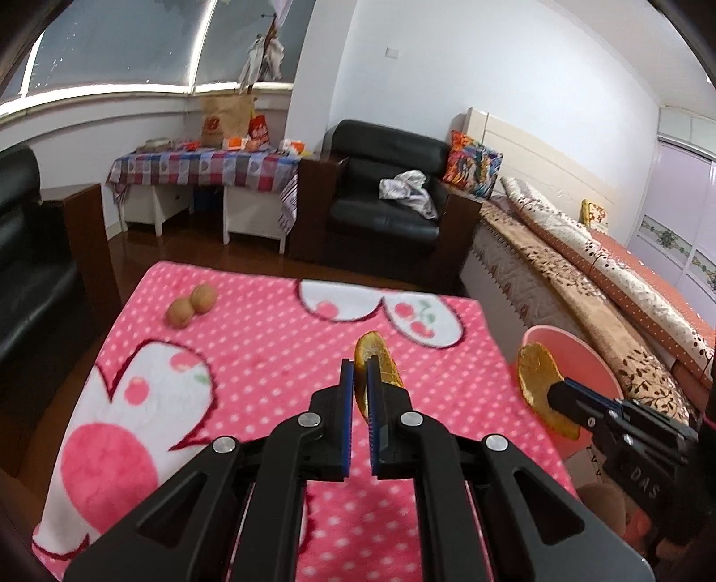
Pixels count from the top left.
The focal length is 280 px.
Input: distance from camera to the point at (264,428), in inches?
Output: Around 8.4 in.
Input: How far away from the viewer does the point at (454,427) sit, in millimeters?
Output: 251 mm or so.
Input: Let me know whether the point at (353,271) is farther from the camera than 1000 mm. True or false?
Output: true
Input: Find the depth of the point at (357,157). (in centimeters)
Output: Roughly 157.7 cm from the viewpoint.
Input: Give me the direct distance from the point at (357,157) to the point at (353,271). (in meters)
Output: ~0.749 m
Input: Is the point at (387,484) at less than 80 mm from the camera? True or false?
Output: false
